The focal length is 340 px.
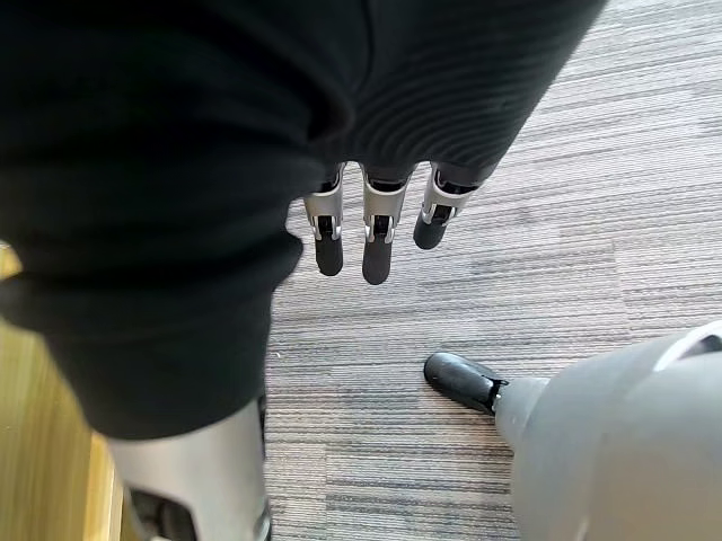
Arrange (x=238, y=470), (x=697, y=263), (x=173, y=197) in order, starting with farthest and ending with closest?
(x=697, y=263) → (x=238, y=470) → (x=173, y=197)

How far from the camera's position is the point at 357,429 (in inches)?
21.44

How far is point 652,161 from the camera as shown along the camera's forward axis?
49.9 cm

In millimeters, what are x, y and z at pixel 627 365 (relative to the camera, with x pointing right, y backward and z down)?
(120, -146, 36)

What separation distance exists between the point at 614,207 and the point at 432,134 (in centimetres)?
57.8

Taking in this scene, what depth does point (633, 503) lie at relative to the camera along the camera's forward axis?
0.112 meters

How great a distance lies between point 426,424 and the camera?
0.519 metres

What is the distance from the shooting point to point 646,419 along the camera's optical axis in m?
0.118

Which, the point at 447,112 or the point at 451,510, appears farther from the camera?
the point at 451,510

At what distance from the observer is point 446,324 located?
53.8 cm

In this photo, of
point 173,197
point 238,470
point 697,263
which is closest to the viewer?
point 173,197

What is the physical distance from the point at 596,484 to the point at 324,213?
0.484 feet

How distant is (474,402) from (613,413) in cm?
37.5

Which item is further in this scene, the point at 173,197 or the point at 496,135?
the point at 496,135

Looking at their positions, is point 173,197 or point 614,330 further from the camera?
point 614,330

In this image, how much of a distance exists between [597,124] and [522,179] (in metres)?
0.139

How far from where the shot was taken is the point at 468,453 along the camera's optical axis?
1.629ft

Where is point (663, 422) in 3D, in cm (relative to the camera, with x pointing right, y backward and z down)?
(10.5, -11.2, 4.7)

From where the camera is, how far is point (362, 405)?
0.550 metres

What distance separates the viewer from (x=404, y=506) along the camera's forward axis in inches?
19.93

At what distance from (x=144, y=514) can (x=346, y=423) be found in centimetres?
53.0

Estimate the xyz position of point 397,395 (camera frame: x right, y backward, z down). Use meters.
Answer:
(0.073, -0.538, 0.177)

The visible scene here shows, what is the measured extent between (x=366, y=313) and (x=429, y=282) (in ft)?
0.386
